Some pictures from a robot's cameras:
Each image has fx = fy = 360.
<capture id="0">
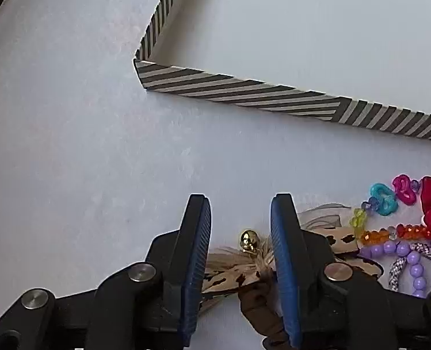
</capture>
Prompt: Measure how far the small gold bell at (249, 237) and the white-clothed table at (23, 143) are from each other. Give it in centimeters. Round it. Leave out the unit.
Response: 19

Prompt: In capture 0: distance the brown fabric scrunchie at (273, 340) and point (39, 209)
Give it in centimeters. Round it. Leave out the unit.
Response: 18

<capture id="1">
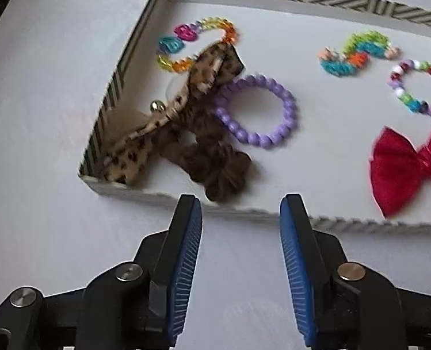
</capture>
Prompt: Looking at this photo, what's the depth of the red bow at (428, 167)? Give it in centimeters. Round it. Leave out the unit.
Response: 24

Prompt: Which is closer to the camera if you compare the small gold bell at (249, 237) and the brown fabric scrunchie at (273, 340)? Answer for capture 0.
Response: brown fabric scrunchie

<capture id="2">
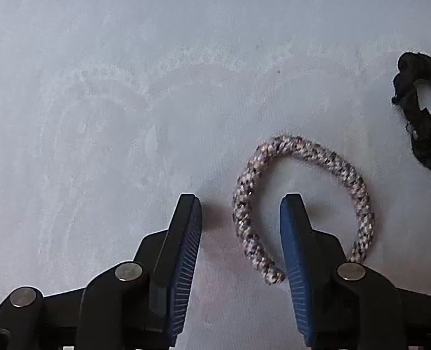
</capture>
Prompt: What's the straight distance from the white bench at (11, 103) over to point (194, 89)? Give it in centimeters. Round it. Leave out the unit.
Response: 8

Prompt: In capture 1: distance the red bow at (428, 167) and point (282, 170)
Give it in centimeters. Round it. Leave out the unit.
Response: 12

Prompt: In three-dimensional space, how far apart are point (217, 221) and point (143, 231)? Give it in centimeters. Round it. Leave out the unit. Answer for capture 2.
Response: 3

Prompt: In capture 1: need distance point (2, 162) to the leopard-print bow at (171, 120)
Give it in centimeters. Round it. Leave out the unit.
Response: 17

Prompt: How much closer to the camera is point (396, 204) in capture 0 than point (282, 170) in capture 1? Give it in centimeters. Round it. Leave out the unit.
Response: 5

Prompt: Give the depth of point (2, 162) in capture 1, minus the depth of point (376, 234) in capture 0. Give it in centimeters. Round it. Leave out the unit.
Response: 7

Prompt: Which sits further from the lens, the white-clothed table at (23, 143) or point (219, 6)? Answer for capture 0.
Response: point (219, 6)

